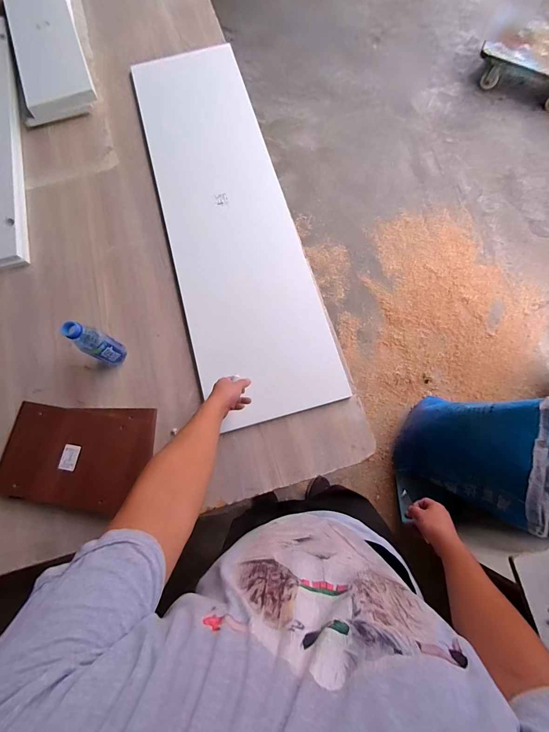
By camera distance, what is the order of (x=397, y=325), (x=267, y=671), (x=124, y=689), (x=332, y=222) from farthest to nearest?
(x=332, y=222) > (x=397, y=325) > (x=267, y=671) > (x=124, y=689)

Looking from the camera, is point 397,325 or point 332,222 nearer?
point 397,325

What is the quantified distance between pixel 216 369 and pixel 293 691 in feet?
2.327

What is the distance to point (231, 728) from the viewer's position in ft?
0.588

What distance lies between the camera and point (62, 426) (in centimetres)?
78.9

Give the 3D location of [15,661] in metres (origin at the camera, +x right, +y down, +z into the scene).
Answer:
(-0.176, 0.201, 0.210)

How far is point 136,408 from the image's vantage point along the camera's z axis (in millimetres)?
832

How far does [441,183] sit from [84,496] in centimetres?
242.3

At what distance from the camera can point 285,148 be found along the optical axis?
2.042 metres

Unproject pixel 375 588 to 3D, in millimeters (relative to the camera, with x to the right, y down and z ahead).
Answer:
(101, 223, 309)

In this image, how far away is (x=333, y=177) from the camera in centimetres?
198.7

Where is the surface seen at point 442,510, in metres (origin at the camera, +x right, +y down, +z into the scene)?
(0.342, 0.294, 0.628)

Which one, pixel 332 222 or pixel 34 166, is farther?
pixel 332 222

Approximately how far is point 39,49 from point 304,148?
55.86 inches

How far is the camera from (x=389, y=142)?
2.048m

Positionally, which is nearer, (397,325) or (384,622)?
(384,622)

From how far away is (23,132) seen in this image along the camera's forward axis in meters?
1.157

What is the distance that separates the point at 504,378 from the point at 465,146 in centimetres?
159.1

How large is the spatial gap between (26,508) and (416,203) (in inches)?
90.22

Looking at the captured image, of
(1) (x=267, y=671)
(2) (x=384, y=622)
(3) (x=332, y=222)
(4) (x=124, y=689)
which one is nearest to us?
(4) (x=124, y=689)

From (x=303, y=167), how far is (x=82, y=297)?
169.4cm

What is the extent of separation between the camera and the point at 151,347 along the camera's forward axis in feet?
2.916

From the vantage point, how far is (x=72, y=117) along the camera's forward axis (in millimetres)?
1173
